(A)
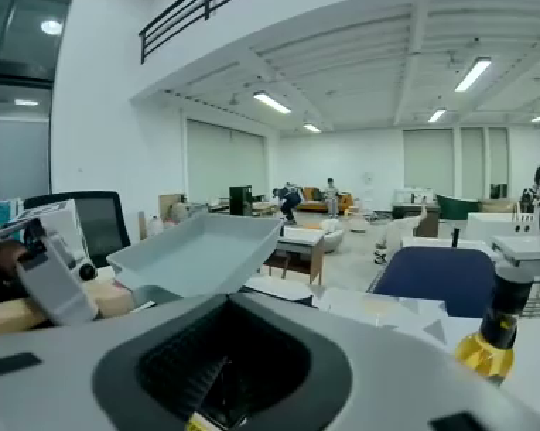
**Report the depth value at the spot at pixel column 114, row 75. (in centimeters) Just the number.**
228

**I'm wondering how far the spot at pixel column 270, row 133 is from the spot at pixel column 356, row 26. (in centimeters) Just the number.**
469

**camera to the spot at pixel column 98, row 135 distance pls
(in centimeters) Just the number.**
230

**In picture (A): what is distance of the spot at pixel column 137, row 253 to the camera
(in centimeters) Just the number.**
28

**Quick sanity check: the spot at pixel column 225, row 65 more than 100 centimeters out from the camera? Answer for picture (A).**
Yes.

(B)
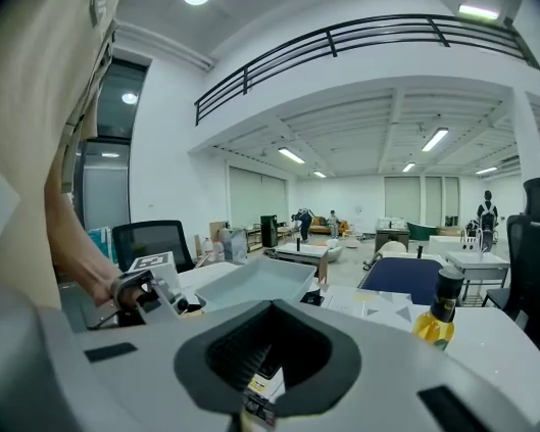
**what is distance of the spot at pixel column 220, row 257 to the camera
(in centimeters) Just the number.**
360

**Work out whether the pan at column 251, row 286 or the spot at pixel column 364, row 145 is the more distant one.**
spot at pixel column 364, row 145

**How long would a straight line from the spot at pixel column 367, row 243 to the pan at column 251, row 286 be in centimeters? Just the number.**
558

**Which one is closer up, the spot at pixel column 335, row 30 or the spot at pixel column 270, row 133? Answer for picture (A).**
spot at pixel column 335, row 30

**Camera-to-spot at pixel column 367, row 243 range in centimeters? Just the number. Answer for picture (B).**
470

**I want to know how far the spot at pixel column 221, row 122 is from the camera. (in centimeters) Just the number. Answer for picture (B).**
241

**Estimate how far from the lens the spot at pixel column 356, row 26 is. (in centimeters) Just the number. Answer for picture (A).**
174

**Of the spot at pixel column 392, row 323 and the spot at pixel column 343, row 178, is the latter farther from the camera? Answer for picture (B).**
Yes.

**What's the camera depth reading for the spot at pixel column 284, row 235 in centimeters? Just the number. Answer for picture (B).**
598

